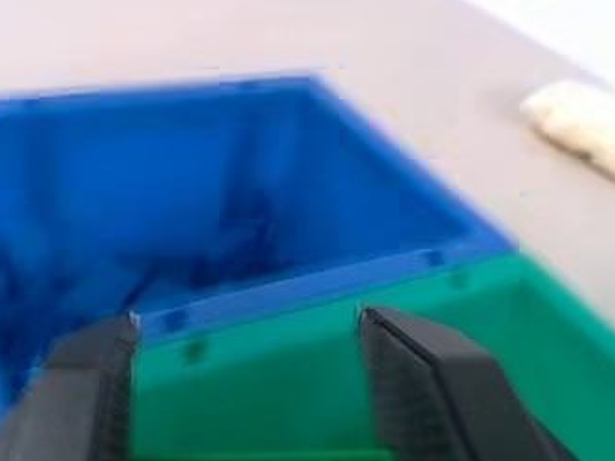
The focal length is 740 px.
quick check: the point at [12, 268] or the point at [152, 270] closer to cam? point at [12, 268]
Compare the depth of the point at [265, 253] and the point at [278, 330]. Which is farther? point at [265, 253]
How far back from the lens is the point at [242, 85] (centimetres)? 27.3
